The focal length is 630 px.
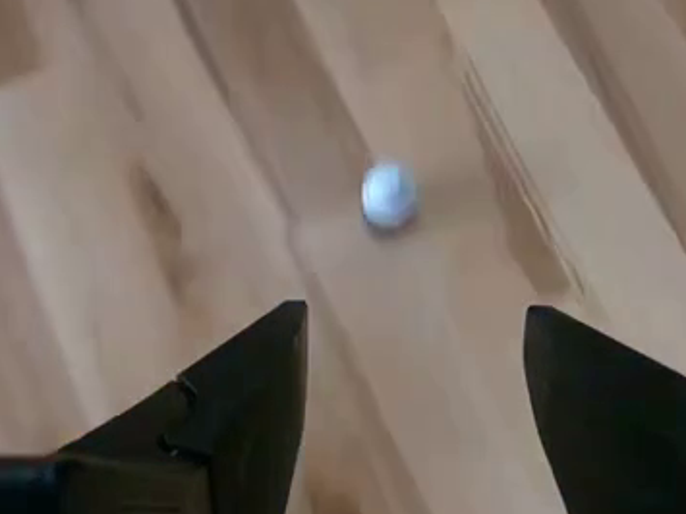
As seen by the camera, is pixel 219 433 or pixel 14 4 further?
pixel 14 4

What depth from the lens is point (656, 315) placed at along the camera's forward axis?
8.77 inches

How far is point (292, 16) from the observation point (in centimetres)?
24.5

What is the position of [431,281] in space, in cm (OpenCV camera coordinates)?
(3.3, 0.9, 22.9)

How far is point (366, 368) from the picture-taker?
22.6 centimetres

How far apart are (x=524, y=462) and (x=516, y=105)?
0.131m

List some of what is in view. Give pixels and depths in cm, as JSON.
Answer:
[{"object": "bottle", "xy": [387, 196], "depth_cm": 19.6}]

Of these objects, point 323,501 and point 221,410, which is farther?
point 323,501

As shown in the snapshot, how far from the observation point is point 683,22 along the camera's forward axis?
23.5 cm

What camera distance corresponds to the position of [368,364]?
0.226m

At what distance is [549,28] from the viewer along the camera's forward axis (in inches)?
9.38

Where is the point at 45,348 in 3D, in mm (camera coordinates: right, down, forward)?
(-108, 33, 233)

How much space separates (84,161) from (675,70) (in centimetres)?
23.1

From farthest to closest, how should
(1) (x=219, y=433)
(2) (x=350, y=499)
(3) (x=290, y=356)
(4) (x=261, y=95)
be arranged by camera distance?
(4) (x=261, y=95) > (2) (x=350, y=499) > (3) (x=290, y=356) > (1) (x=219, y=433)

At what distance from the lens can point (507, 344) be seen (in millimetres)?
225

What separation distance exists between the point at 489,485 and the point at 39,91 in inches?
8.81

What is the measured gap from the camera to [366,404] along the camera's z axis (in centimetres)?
22.5

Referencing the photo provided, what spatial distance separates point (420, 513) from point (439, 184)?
11.7 cm
